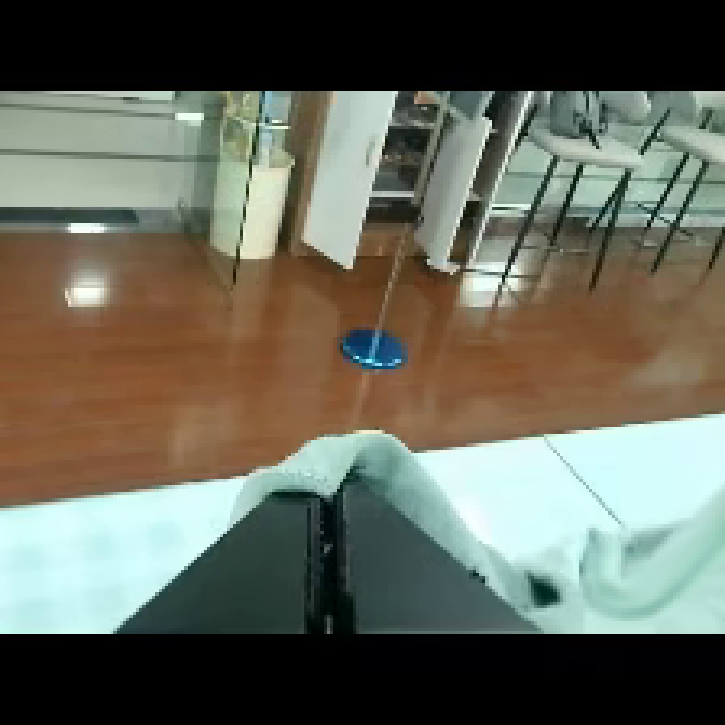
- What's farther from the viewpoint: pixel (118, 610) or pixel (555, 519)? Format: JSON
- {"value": "pixel (555, 519)"}
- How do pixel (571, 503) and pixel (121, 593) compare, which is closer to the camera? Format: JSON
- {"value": "pixel (121, 593)"}
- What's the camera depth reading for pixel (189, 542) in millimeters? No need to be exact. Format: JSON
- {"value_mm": 921}
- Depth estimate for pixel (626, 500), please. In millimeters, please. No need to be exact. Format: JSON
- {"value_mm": 1141}
